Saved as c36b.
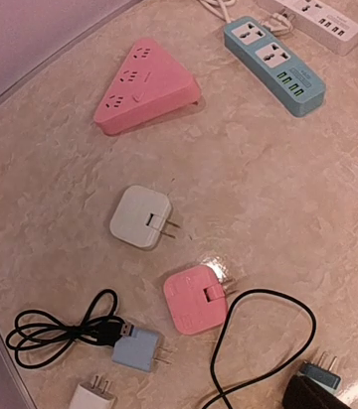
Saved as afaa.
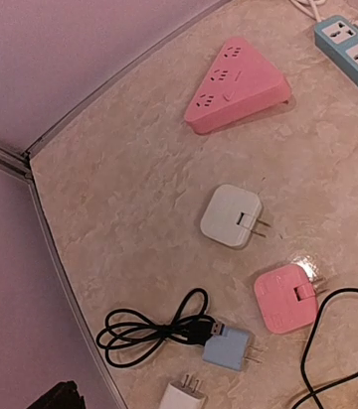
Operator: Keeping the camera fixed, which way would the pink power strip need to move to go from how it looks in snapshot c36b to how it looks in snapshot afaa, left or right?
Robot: Right
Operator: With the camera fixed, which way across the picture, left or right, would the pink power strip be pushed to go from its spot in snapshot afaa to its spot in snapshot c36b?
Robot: Left
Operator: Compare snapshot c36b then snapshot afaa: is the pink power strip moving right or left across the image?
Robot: Right
